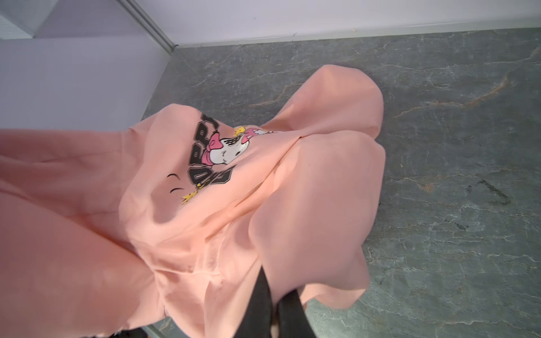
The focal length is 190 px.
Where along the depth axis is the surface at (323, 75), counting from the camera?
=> About 37.3 cm.
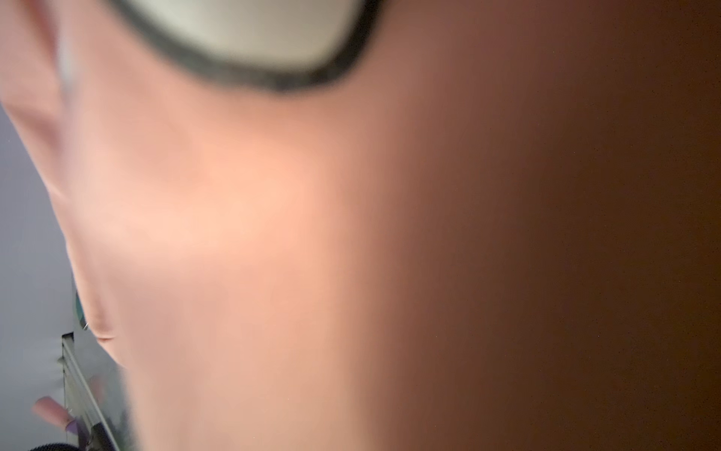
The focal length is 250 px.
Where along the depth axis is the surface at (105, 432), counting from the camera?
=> About 39.1 cm.
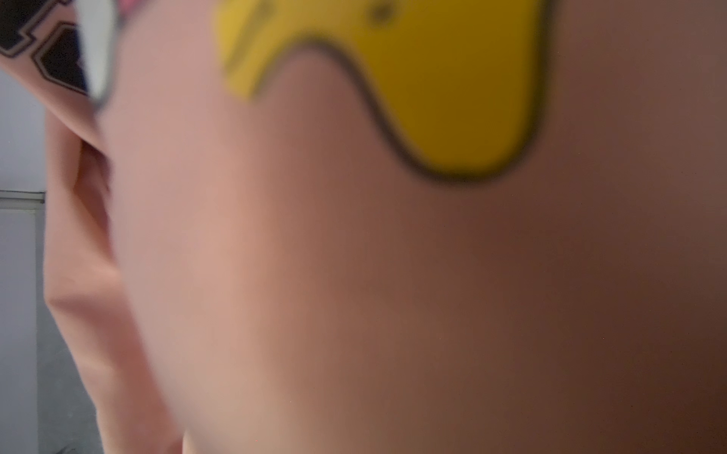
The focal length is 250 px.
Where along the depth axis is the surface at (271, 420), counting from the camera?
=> About 6.3 cm.
